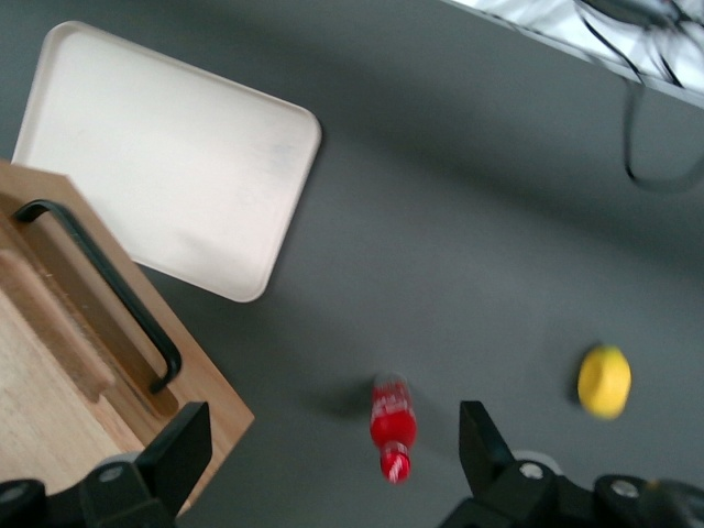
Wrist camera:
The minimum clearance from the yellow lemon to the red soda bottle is 220 mm.
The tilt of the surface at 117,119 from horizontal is 0°.
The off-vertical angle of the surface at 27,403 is 77°.
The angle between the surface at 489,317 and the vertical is 90°.
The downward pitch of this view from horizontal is 84°.
